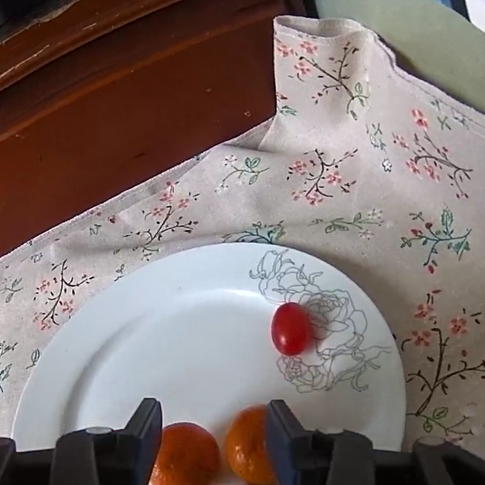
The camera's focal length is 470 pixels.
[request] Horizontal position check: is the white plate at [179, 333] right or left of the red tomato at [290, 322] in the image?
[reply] left
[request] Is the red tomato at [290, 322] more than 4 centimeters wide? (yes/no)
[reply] no
